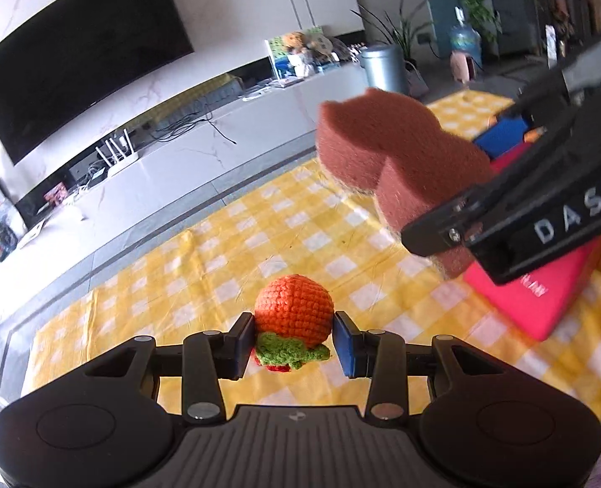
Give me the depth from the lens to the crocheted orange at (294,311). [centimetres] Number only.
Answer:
12.5
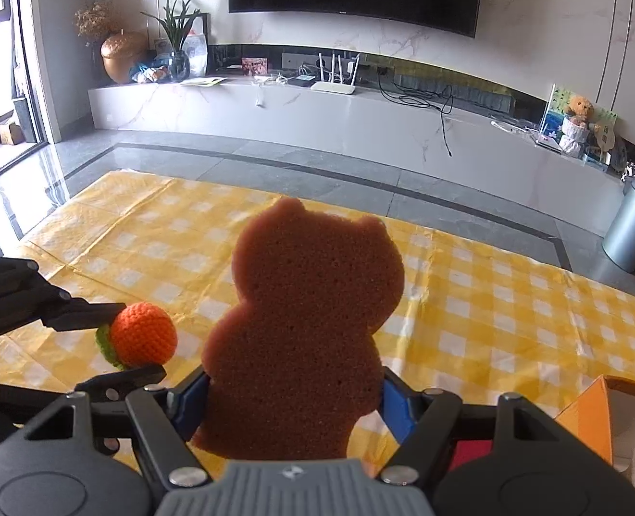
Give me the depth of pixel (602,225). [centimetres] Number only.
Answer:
137.6
